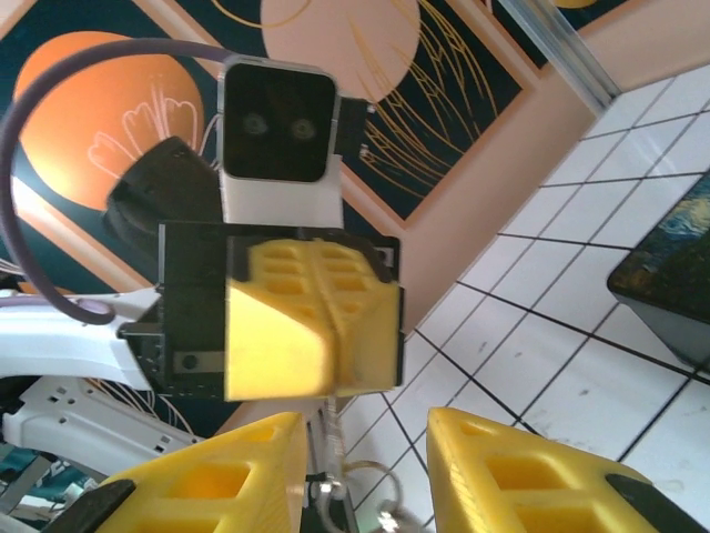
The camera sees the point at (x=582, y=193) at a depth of fifty-seven centimetres.
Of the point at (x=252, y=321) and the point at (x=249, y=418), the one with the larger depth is the point at (x=249, y=418).
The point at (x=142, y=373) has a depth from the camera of twenty-nine centimetres.
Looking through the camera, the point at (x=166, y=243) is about sixteen centimetres away.
